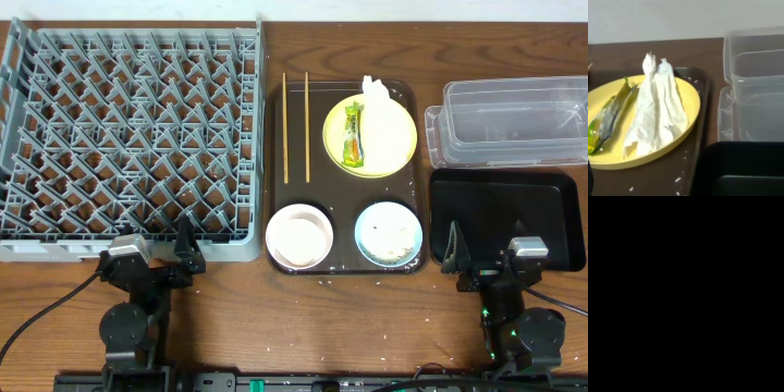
Give the 3D distance separating the surface at (686, 40) and the plate at (590, 116). ~10.9 in
Tell me the distance between the surface at (783, 109) and the surface at (669, 121). ~5.7 in
Looking at this photo, what's the depth of the plate at (590, 116)? ~16.2 in
How far back from the lens is the surface at (686, 40)? ~23.8 in
Find the real distance, not the image one, between the surface at (590, 1) and the surface at (605, 172). ~16.2 in
i need the depth for the surface at (783, 109) ~11.5 in
depth of the surface at (694, 119) ~13.8 in
